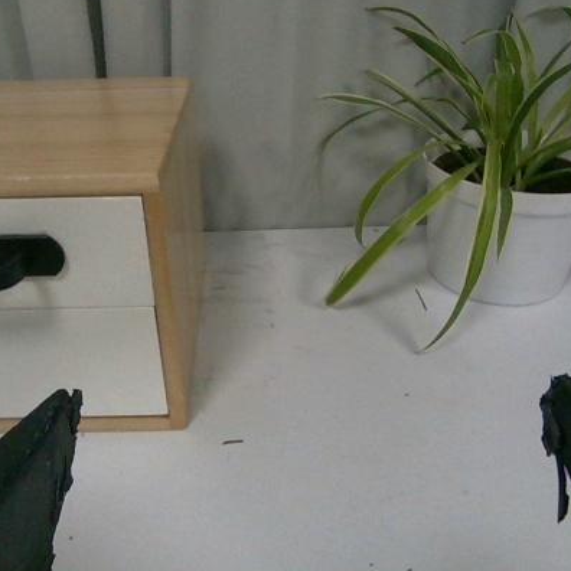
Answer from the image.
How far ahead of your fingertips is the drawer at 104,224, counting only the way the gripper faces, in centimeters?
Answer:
Roughly 23.4cm
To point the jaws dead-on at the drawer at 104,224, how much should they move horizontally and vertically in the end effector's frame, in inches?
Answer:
3.6in left, then 3.2in down
